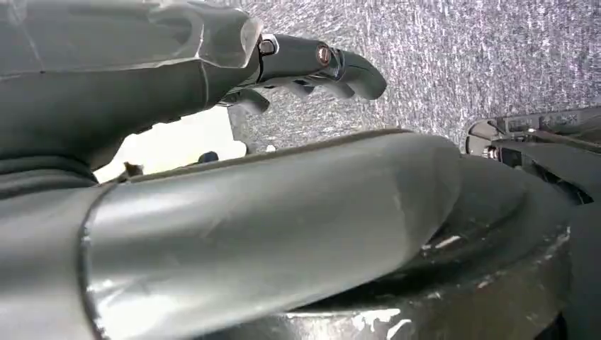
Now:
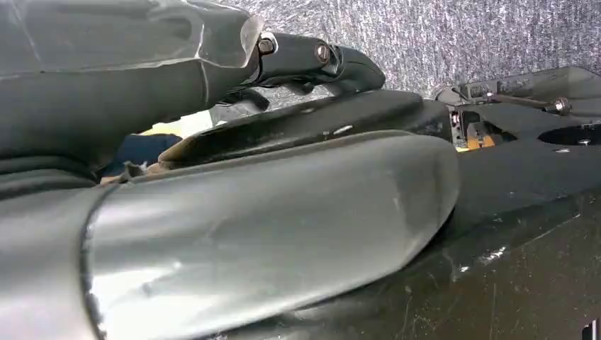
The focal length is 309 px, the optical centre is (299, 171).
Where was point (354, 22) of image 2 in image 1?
[384, 49]
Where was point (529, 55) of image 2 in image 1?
[575, 90]
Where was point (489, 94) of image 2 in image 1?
[531, 130]
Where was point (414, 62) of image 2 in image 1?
[446, 92]
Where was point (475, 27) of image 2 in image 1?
[515, 59]
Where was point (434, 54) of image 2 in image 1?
[469, 85]
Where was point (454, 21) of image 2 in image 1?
[491, 52]
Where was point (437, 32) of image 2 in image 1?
[472, 63]
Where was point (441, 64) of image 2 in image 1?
[476, 95]
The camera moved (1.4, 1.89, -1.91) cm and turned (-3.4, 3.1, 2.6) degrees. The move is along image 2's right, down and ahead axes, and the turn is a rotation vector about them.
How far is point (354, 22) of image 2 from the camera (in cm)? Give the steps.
Match in image 1: (384, 49)
Lens distortion: small
Without the rotation = (384, 49) rotated by (3.4, -3.1, -2.6) degrees = (362, 26)
Disparity in x = 362 - 354 = 8 px, too small to triangulate
Estimated depth: about 68.5 cm
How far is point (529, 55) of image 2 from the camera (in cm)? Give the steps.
Match in image 1: (575, 90)
Lens distortion: small
Without the rotation = (575, 90) rotated by (3.4, -3.1, -2.6) degrees = (547, 62)
Disparity in x = 547 - 529 = 18 px
Pixels from centre = 547 - 299 = 248 px
Depth = (focal length * move right - pixels from centre * move ahead) / disparity = (309 * 1.4 - 248 * (-1.91)) / 18 = (432.6 - (-473.68)) / 18 = 906.28 / 18 = 50.3 cm
